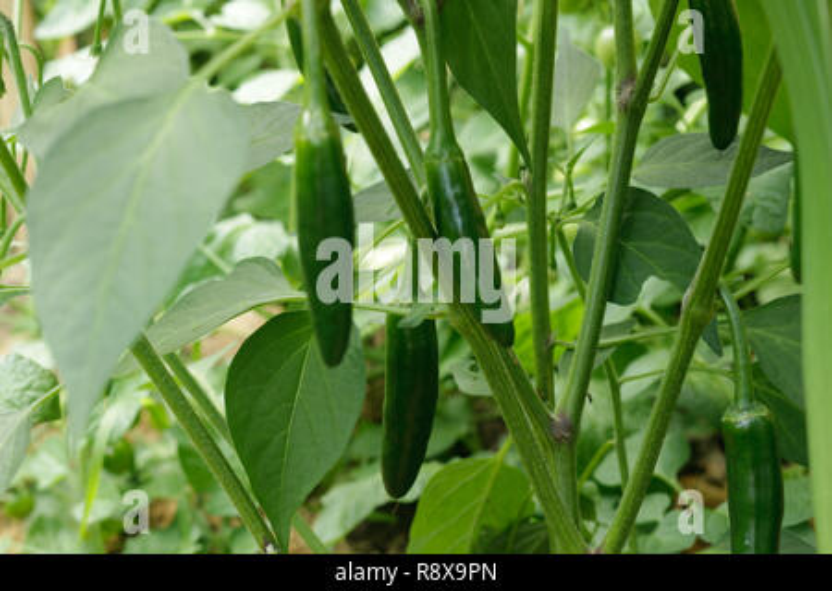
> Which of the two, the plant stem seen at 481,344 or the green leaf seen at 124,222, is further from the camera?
the plant stem
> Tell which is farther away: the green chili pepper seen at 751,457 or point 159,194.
the green chili pepper seen at 751,457
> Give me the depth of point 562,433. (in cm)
~50.4cm
